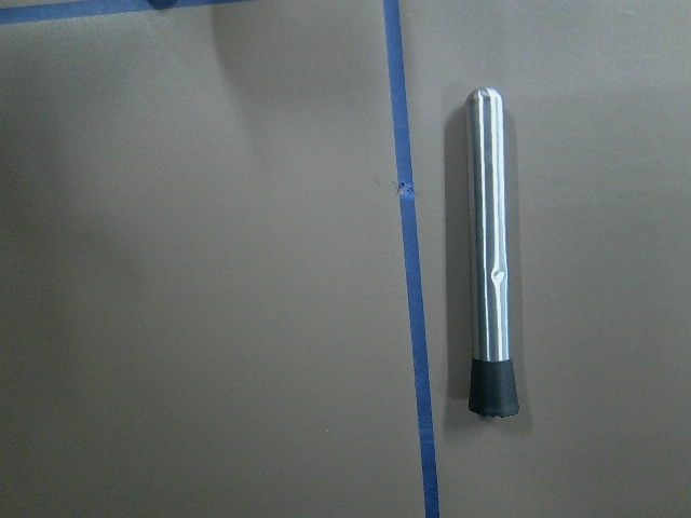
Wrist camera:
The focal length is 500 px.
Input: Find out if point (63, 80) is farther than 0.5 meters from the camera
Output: no
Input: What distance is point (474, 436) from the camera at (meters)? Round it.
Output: ~0.34 meters
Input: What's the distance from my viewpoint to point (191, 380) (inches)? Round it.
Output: ~13 inches
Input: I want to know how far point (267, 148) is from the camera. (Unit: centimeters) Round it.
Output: ~33 centimeters
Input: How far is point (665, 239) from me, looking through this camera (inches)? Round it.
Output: ~13 inches
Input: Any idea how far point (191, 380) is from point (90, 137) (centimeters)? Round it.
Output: ~17 centimeters
